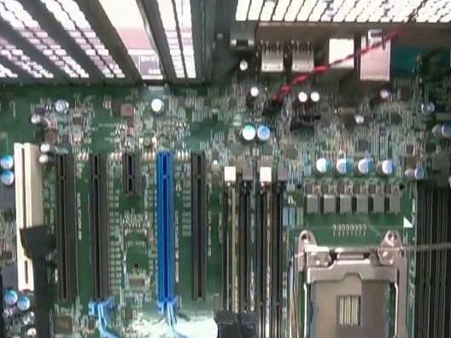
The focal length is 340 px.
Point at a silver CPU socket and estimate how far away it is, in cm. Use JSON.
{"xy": [355, 285], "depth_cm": 21.3}
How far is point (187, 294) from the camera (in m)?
0.214
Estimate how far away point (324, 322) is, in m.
0.214
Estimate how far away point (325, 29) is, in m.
0.177
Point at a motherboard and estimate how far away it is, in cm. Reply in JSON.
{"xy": [188, 204], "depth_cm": 21.1}
